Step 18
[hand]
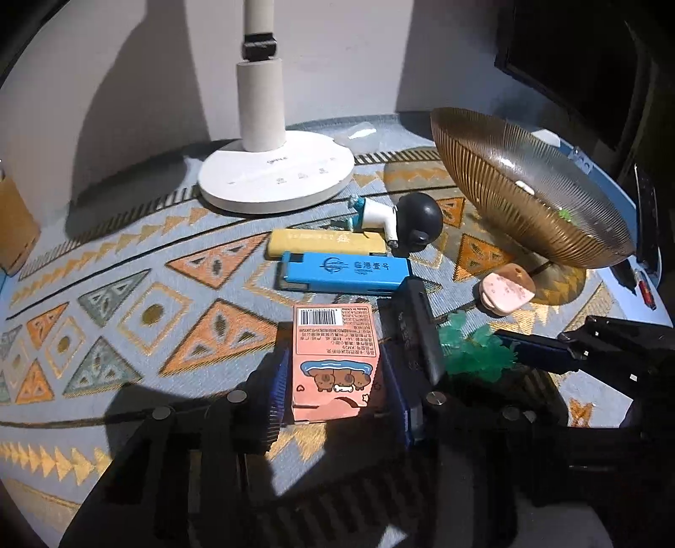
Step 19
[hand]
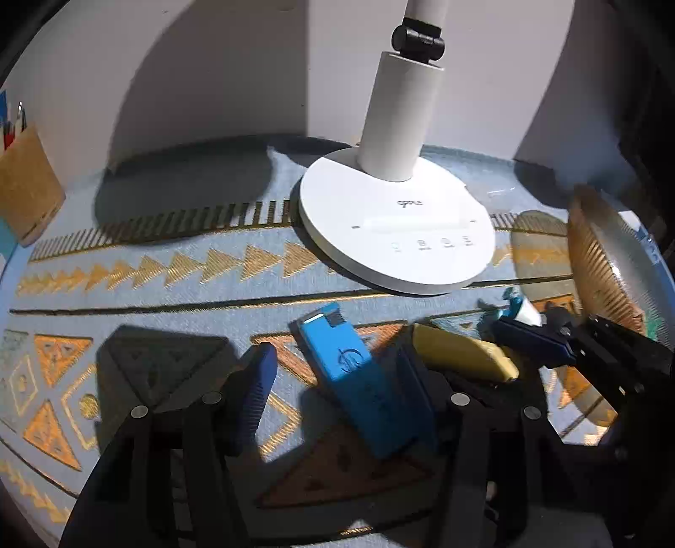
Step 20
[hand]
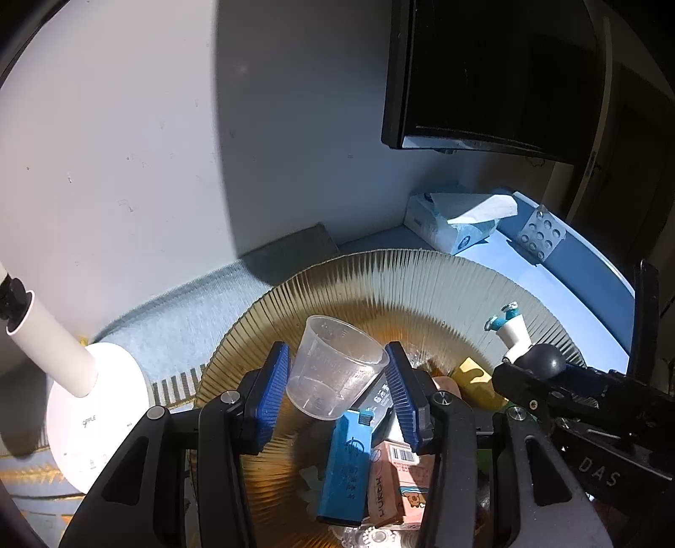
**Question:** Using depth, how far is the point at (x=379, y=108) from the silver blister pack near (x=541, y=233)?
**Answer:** 31.4 centimeters.

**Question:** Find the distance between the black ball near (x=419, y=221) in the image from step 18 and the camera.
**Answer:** 16.7 centimeters.

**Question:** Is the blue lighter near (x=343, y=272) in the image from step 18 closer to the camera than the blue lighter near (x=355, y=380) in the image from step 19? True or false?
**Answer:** False.

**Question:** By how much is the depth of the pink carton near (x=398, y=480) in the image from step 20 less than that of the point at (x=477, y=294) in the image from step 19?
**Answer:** 6.6 centimeters.

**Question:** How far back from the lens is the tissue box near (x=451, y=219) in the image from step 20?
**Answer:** 28.7 centimeters.

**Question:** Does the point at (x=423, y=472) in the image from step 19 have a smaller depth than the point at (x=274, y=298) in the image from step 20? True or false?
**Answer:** True.

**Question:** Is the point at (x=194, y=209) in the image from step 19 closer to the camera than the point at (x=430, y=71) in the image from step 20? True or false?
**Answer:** False.

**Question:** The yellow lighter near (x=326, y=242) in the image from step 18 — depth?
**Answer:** 16.8 centimeters.

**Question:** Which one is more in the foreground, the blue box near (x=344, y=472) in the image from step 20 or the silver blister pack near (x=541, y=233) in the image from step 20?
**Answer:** The blue box.

